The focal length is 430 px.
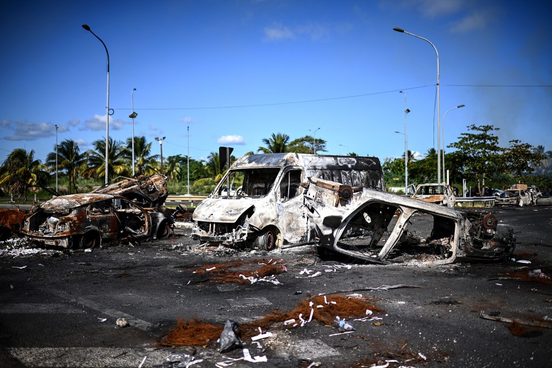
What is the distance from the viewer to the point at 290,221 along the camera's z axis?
1018cm

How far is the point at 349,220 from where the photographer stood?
8.23m

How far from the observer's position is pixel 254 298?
246 inches

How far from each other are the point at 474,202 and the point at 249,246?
30.2m

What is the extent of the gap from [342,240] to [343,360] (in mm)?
7705

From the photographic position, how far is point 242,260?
925cm

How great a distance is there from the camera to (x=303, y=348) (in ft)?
14.1

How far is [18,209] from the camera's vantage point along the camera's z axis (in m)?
13.1

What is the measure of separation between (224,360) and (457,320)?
2.89 metres

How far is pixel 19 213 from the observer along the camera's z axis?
1278 cm

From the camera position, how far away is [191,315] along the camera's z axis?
17.8 ft

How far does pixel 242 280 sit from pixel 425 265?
3631mm

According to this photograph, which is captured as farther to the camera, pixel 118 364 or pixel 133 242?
pixel 133 242

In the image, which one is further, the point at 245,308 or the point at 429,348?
the point at 245,308

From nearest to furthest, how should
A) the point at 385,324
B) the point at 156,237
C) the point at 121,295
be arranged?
the point at 385,324, the point at 121,295, the point at 156,237

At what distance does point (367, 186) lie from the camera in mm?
11836

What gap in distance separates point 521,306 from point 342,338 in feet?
9.10

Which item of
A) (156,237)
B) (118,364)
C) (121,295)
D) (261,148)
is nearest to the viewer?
(118,364)

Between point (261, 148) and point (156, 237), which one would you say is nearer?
point (156, 237)

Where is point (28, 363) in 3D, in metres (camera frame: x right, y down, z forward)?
(-2.29, 1.66, 3.95)

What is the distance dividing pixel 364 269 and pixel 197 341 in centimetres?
445

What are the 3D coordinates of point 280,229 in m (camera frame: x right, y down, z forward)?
(0.10, 1.07, 10.01)

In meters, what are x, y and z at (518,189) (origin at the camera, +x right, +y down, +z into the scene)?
(16.93, 0.38, 29.70)
